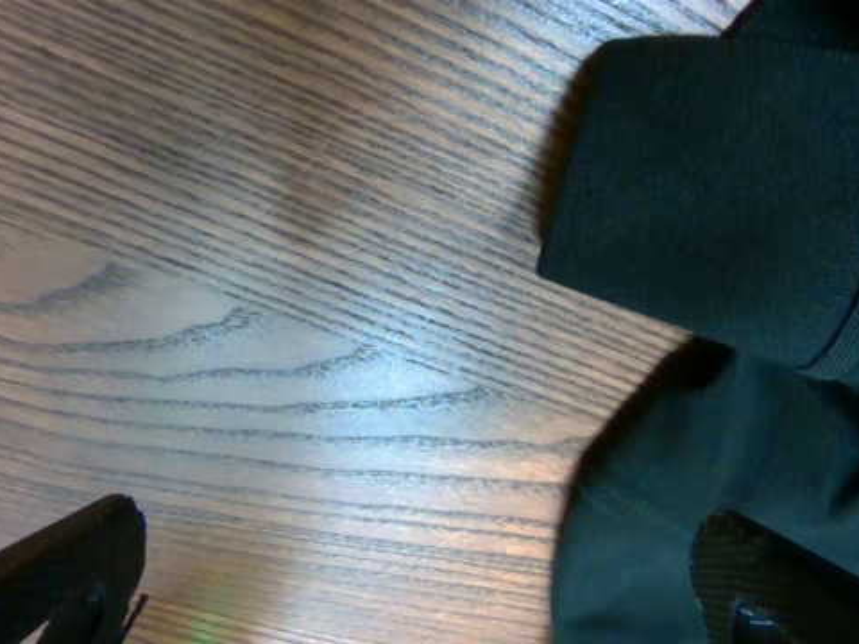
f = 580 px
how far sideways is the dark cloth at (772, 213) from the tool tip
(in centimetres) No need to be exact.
To be in line with the dark cloth, the fingertips should slide 7 centimetres to the right.
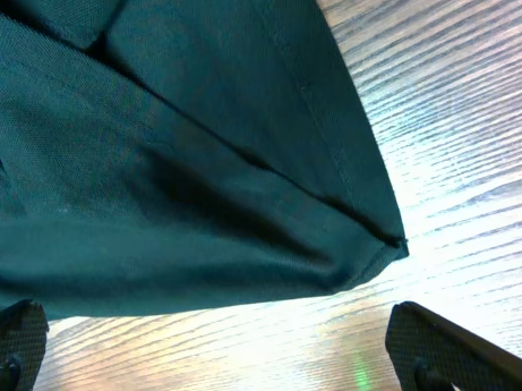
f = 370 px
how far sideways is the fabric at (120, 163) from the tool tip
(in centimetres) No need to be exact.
To be in line with the fabric, the fingertips should slide 5 centimetres to the left.
